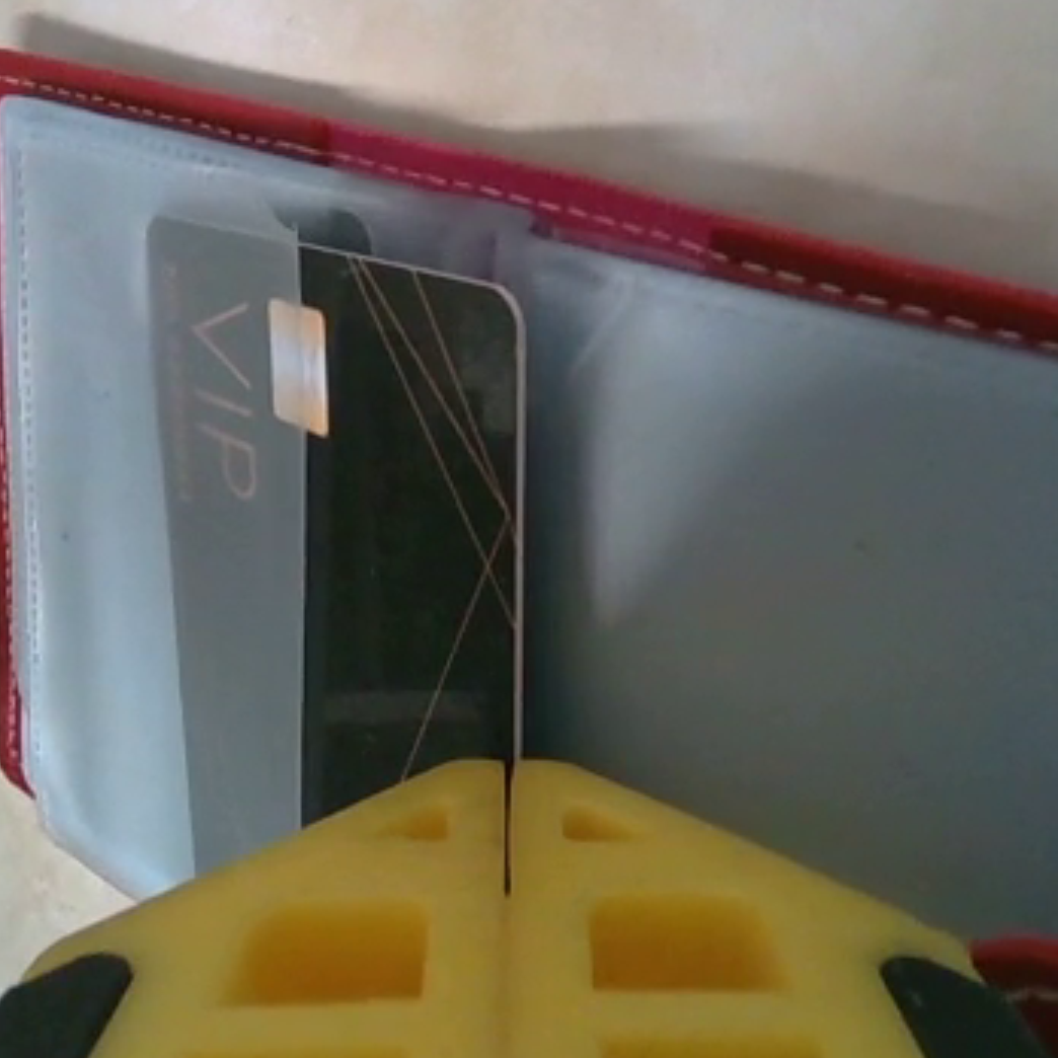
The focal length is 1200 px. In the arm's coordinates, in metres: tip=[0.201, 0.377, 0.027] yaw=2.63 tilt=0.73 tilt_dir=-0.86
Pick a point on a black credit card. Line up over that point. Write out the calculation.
Black credit card: at (414, 512)
Going straight down, the gripper lands at: (601, 764)
Offset right in the picture ≈ -0.017 m
Offset up in the picture ≈ 0.020 m
Picture right, in the arm's axes = (cos(yaw), sin(yaw)) = (cos(2.63), sin(2.63)) = (-0.872, 0.490)
Picture up, in the arm's axes = (-sin(yaw), cos(yaw)) = (-0.490, -0.872)
Move = offset right × picture right + offset up × picture up = -0.017 × (-0.872, 0.490) + 0.020 × (-0.490, -0.872) = (0.005, -0.026) m
Goal = tip + move = (0.201, 0.377) + (0.005, -0.026) = (0.206, 0.351) m
Distance to move = √(0.005² + (-0.026)²) = 0.026 m
Lined up to begin with (within 0.02 m)? 0.026 ≥ 0.02, so no
